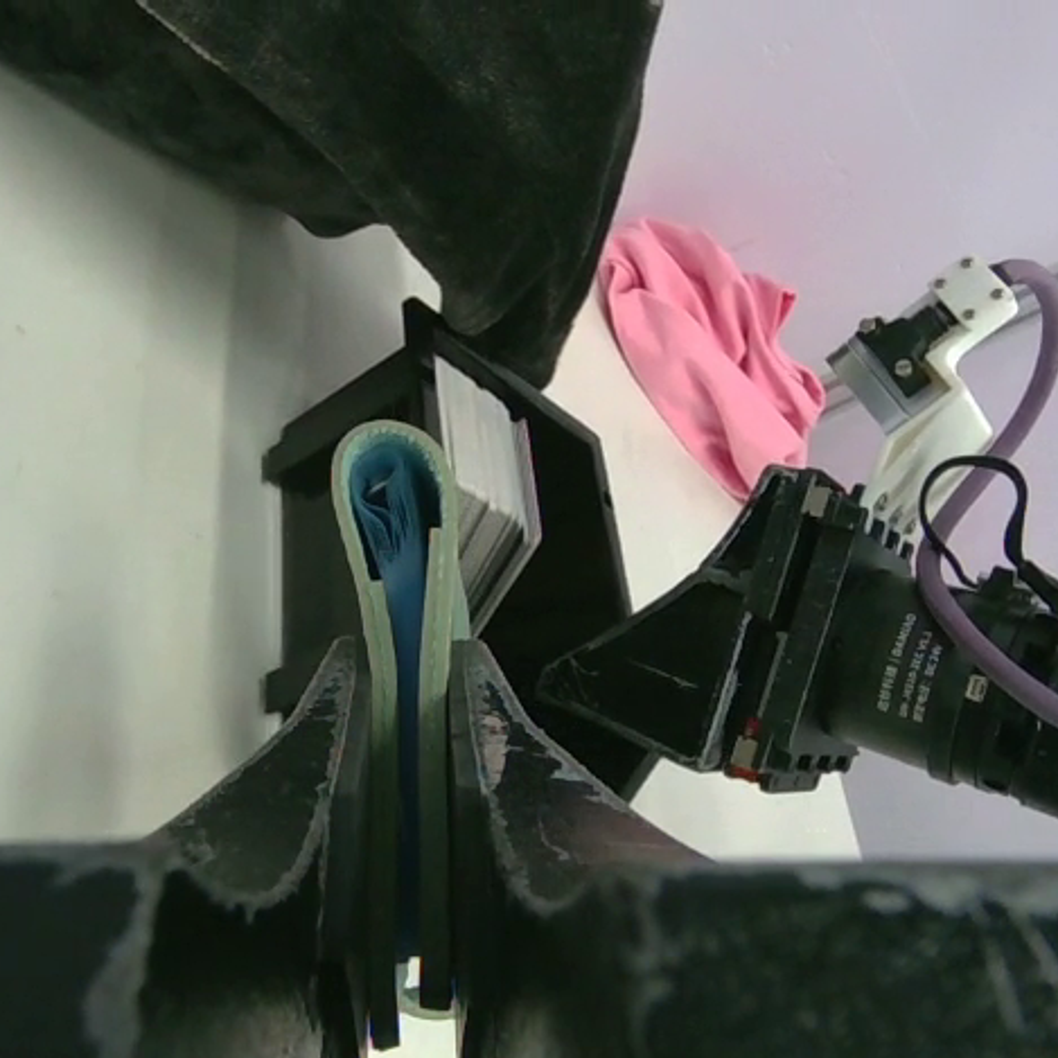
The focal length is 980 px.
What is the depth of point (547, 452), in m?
0.399
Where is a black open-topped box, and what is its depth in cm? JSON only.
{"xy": [565, 603], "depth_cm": 38.2}
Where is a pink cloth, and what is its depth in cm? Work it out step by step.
Pixel: (698, 314)
Opposite edges: (643, 386), (792, 298)
Size in the image = sqrt((792 - 643)^2 + (386 - 298)^2) = 173 px
Actual size ≈ 13.6 cm
Depth = focal length * actual size / size in the image = 980 * 13.6 / 173 = 77.0 cm
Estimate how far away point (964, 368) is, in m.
0.879
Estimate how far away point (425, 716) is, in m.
0.115
